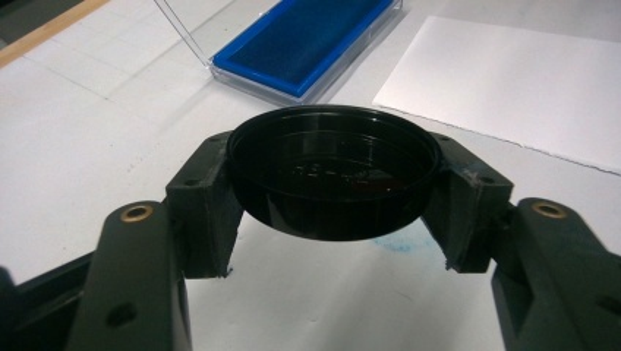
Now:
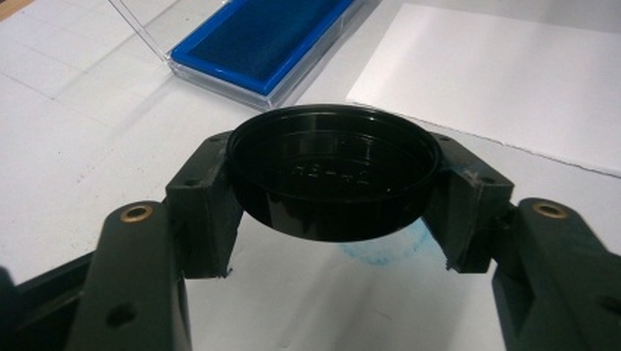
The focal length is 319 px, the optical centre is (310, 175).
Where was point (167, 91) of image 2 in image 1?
[208, 93]
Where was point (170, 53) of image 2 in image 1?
[212, 59]
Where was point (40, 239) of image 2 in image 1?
[96, 219]
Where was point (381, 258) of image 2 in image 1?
[403, 245]
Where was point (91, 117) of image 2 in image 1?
[139, 115]
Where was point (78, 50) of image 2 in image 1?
[128, 56]
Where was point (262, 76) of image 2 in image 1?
[296, 80]
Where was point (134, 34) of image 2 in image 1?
[179, 41]
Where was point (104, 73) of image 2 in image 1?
[151, 77]
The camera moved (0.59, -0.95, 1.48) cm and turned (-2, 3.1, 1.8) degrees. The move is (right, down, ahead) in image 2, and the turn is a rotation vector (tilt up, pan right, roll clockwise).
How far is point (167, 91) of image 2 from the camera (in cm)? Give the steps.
Same point in image 1: (208, 93)
Lens distortion: small
Corrected for the turn = (208, 93) rotated by (2, -3.1, -1.8) degrees = (185, 83)
Parallax in x = 185 − 167 = 18 px
Pixels from centre = 185 − 310 = -125 px
Depth = (focal length × move right − pixels from centre × move ahead) ÷ parallax = (319 × 0.59 − (-125) × 1.48) ÷ 18 = (188.21 − (-185)) ÷ 18 = 373.21 ÷ 18 = 20.7 cm
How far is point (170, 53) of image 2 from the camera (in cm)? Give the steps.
Same point in image 1: (212, 59)
Lens distortion: small
Corrected for the turn = (212, 59) rotated by (2, -3.1, -1.8) degrees = (187, 47)
Parallax in x = 187 − 170 = 17 px
Pixels from centre = 187 − 310 = -123 px
Depth = (focal length × move right − pixels from centre × move ahead) ÷ parallax = (319 × 0.59 − (-123) × 1.48) ÷ 17 = (188.21 − (-182.04)) ÷ 17 = 370.25 ÷ 17 = 21.8 cm
